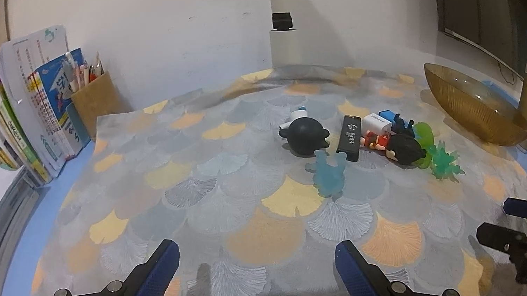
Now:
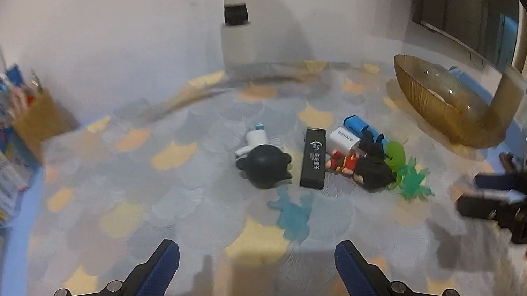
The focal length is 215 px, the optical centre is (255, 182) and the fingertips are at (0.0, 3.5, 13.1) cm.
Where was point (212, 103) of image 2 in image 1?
[262, 94]
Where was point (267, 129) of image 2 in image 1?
[309, 111]
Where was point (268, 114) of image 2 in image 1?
[310, 104]
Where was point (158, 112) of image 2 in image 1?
[212, 100]
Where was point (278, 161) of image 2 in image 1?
[317, 132]
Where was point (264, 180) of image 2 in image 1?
[304, 149]
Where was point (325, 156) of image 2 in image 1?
[360, 135]
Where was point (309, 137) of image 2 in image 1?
[346, 121]
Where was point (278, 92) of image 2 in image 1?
[321, 89]
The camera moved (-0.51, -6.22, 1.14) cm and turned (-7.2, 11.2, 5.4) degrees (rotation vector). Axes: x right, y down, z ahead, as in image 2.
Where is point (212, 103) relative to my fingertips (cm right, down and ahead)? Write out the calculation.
In image 1: (262, 94)
Lens distortion: small
Corrected for the turn = (262, 94) rotated by (7.2, -11.2, -5.4) degrees = (208, 60)
Parallax in y = 60 - 103 = -43 px
Pixels from centre = 60 - 182 = -122 px
Depth = (focal length * move down - pixels from centre * move ahead) / parallax = (215 * (-6.22) - (-122) * 1.14) / (-43) = (-1337.3 - (-139.08)) / (-43) = -1198.22 / (-43) = 27.9 cm
Right of the camera: about -5.8 cm
Down from the camera: about -11.0 cm
Offset = (right, down, depth) - fingertips = (-5.8, -11.0, 27.9) - (0.0, 3.5, 13.1) = (-5.8, -14.5, 14.8) cm
Would the fingertips close on that exact spot? no
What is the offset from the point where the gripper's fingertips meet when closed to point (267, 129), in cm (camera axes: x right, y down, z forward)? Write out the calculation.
In image 1: (309, 111)
Lens distortion: small
Corrected for the turn = (309, 111) rotated by (7.2, -11.2, -5.4) degrees = (259, 79)
Parallax in y = 79 - 129 = -50 px
Pixels from centre = 79 - 182 = -103 px
Depth = (focal length * move down - pixels from centre * move ahead) / parallax = (215 * (-6.22) - (-103) * 1.14) / (-50) = (-1337.3 - (-117.42)) / (-50) = -1219.88 / (-50) = 24.4 cm
Right of the camera: about 1.5 cm
Down from the camera: about -6.2 cm
Offset = (right, down, depth) - fingertips = (1.5, -6.2, 24.4) - (0.0, 3.5, 13.1) = (1.5, -9.7, 11.3) cm
Would the fingertips close on that exact spot? no
